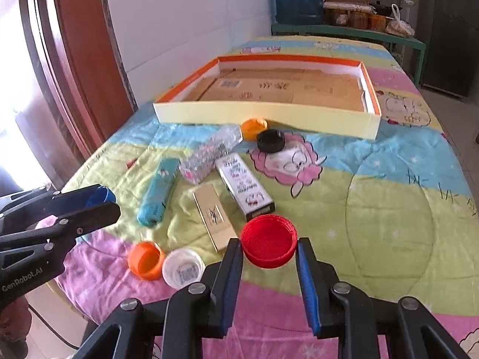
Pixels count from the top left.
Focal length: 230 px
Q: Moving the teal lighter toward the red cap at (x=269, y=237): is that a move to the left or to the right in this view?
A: right
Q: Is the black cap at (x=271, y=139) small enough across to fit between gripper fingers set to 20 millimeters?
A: no
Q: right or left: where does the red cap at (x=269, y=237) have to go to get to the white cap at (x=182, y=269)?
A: left
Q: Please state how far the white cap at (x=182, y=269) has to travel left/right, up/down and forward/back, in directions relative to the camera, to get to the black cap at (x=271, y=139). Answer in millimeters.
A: right: 66 millimeters; up: 111 millimeters; forward: 91 millimeters
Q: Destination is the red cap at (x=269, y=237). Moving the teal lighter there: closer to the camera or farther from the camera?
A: closer
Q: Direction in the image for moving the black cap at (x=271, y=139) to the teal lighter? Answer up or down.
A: down
